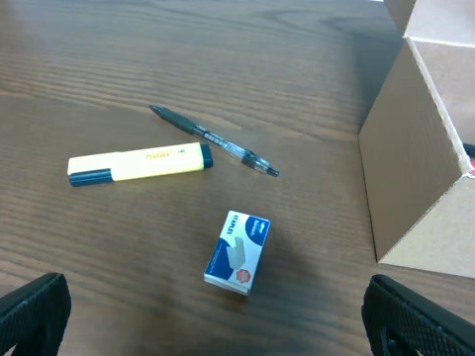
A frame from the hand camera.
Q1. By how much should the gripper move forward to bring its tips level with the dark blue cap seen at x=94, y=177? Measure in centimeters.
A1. 16 centimeters

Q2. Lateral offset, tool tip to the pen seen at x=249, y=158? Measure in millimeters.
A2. right 31 millimeters

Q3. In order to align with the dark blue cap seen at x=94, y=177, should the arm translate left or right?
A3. left

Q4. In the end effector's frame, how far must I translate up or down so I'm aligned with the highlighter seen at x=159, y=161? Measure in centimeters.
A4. down 3 centimeters

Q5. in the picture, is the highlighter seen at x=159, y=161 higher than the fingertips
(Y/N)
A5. Y

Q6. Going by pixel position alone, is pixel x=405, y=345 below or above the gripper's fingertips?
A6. below

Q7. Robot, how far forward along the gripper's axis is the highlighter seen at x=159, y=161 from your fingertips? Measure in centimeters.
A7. 17 centimeters

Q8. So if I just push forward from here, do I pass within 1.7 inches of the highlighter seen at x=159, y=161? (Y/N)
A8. N

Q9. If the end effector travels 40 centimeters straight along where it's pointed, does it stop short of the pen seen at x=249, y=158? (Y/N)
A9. N

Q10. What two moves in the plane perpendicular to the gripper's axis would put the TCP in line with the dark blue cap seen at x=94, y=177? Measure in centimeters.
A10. left 10 centimeters / down 4 centimeters

